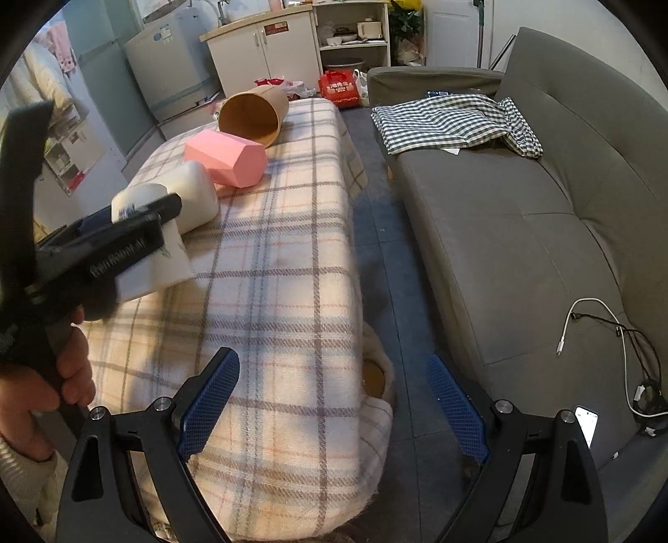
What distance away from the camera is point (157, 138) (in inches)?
55.26

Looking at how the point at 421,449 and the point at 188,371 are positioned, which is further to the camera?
the point at 421,449

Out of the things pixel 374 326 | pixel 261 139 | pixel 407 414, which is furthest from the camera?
pixel 374 326

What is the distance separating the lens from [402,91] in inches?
29.00

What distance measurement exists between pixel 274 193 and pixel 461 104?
0.777 m

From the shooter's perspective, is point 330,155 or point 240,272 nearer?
point 240,272

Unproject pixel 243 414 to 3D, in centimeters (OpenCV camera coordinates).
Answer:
(-6.1, 9.0, 14.8)

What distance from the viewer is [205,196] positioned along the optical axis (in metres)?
0.213

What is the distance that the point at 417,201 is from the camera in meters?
0.540

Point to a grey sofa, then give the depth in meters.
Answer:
[522,209], 0.462 meters

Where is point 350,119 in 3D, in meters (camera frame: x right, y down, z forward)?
(0.102, -1.004, 1.381)

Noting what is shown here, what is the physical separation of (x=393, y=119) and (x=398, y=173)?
8.23 inches

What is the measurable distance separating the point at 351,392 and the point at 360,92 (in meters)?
1.786

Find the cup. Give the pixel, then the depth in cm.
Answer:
(155, 263), 14.8 cm

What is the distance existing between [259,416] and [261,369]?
0.033 metres

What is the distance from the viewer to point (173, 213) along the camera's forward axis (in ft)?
0.518

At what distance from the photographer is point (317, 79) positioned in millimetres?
1378

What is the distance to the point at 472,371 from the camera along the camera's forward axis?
0.345m

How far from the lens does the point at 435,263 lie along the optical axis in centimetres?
47.6
